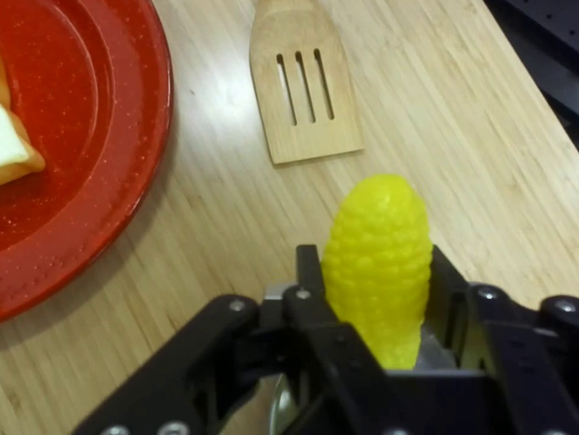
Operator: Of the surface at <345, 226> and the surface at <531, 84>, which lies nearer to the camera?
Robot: the surface at <345, 226>
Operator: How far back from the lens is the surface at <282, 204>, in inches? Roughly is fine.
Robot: roughly 10 in
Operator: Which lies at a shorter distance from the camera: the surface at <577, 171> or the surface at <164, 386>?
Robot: the surface at <164, 386>
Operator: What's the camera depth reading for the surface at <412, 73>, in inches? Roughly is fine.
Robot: roughly 11 in
